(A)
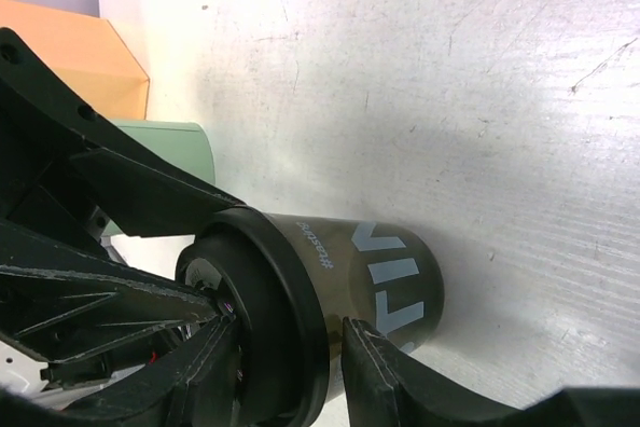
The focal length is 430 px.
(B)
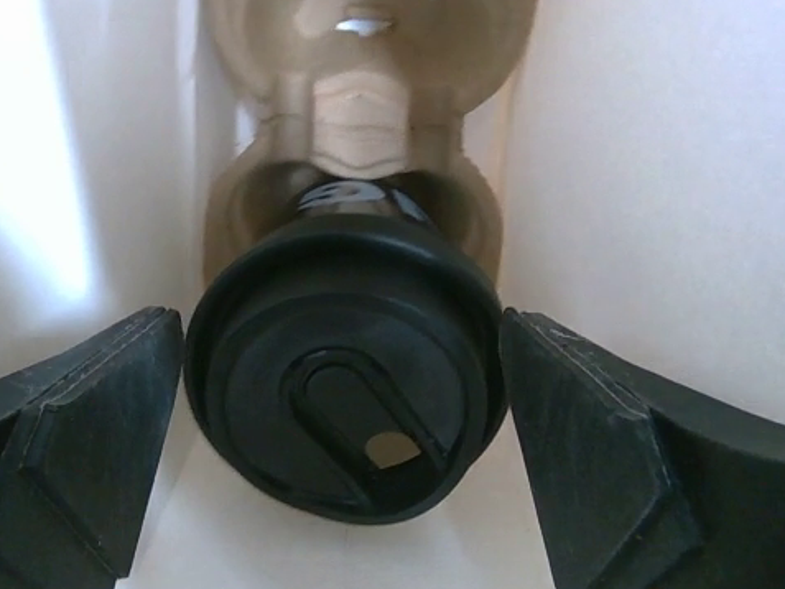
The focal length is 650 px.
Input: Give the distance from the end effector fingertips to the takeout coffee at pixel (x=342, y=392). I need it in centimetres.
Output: 2.4
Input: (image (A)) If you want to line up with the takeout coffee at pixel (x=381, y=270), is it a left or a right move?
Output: right
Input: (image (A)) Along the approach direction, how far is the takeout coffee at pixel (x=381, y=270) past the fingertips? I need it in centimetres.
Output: 2.0
